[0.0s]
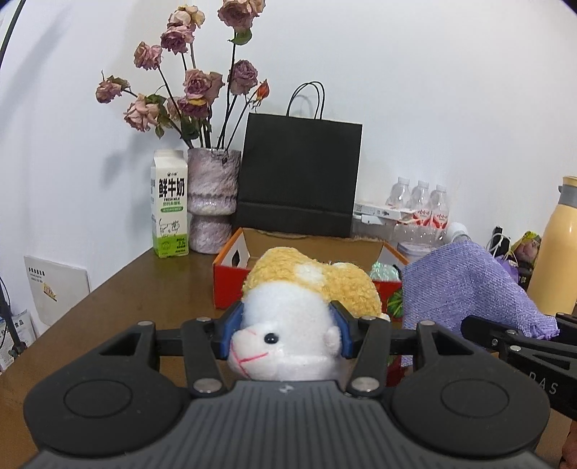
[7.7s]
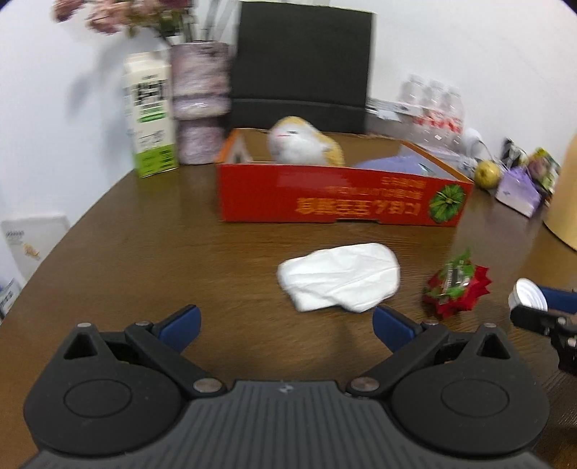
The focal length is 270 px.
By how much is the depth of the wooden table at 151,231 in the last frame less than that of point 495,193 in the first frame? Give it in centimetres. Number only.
38.7
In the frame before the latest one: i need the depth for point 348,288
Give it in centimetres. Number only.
16.9
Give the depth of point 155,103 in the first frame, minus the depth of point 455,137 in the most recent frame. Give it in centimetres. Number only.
-11.2
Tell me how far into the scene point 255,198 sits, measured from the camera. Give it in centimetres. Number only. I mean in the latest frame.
28.9
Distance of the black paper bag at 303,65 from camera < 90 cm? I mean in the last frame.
Yep
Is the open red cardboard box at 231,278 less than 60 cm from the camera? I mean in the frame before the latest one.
Yep
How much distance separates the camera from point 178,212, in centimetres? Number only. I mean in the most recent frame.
32.5
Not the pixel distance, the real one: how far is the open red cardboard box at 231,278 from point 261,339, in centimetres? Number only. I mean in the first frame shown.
26.6
